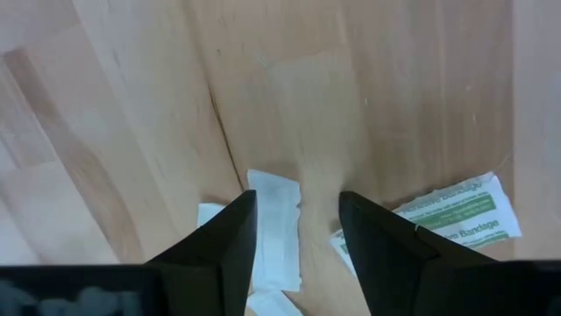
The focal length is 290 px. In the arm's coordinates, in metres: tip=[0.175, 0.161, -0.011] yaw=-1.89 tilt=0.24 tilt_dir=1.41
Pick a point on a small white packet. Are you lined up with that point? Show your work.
Small white packet: pixel (277, 250)
Spot straight below the gripper: (306, 207)
Offset right in the image ≈ -0.012 m
Offset up in the image ≈ -0.022 m
Image right, in the arm's axes = (cos(yaw), sin(yaw)) = (cos(-1.89), sin(-1.89)) = (-0.314, -0.949)
Image up, in the arm's axes = (-sin(yaw), cos(yaw)) = (0.949, -0.314)
Move = offset right × image right + offset up × image up = -0.012 × (-0.314, -0.949) + (-0.022) × (0.949, -0.314) = (-0.017, 0.018) m
Goal = tip + move = (0.175, 0.161) + (-0.017, 0.018) = (0.158, 0.179) m
Distance to move = √((-0.017)² + 0.018²) = 0.025 m
Lined up (within 0.02 m)? 0.025 ≥ 0.02, so no
